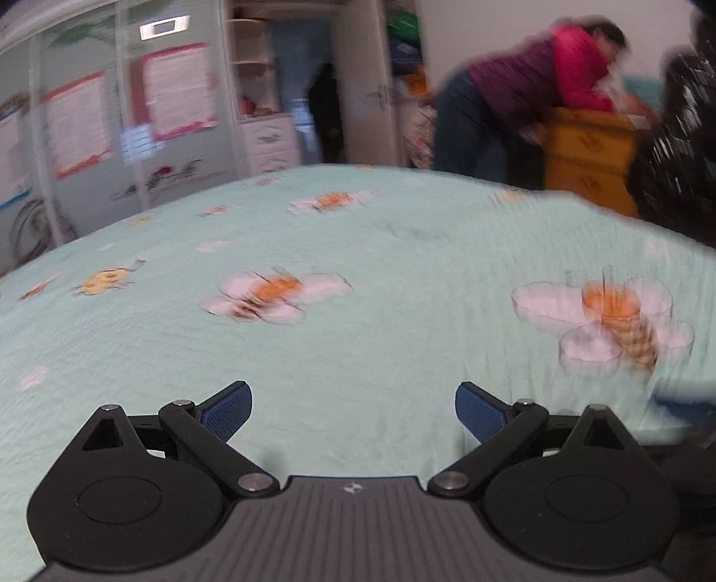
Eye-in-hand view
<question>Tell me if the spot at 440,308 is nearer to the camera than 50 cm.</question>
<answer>yes</answer>
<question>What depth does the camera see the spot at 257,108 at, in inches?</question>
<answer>80.1 in</answer>
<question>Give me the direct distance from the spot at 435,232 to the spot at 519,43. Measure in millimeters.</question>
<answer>1682 mm</answer>
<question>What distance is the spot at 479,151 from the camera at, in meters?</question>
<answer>0.999 m</answer>
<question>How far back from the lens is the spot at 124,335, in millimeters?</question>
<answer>280 mm</answer>
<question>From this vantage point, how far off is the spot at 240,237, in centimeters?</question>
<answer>51.7 cm</answer>
